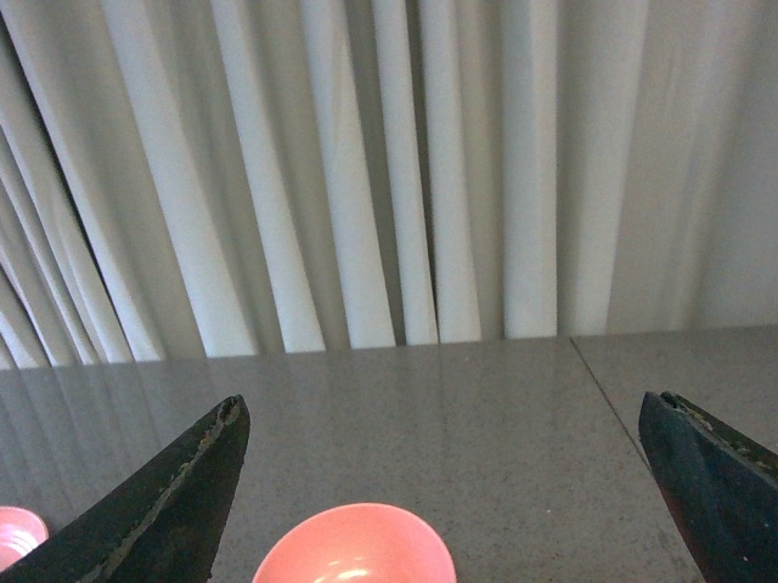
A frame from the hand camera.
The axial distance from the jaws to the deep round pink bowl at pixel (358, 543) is 152 mm.
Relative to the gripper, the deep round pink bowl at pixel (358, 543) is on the left.
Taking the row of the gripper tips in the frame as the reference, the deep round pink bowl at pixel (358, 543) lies below it.
